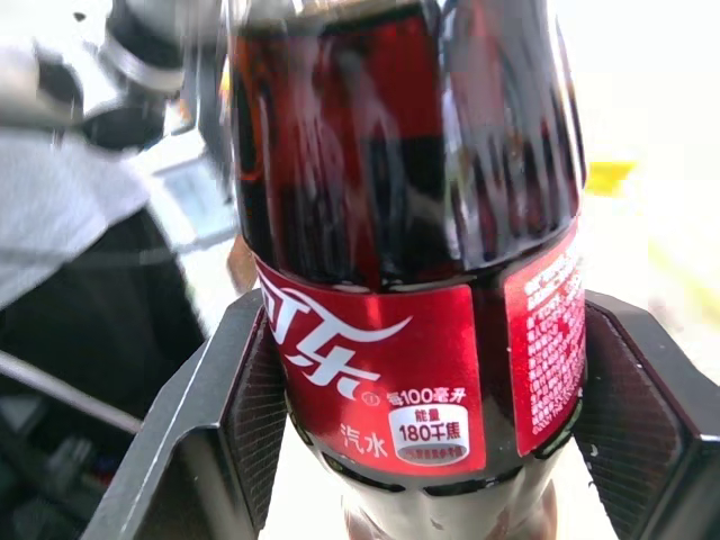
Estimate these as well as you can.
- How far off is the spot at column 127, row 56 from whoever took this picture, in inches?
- 10.6 in from the camera.
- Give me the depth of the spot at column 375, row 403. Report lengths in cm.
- The depth is 6.0 cm.
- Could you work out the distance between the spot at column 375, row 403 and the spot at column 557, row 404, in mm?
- I get 28 mm.
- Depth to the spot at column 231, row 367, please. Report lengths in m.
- Close to 0.065 m.
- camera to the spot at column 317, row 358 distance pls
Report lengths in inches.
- Roughly 2.5 in.
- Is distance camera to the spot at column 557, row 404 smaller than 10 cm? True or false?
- true
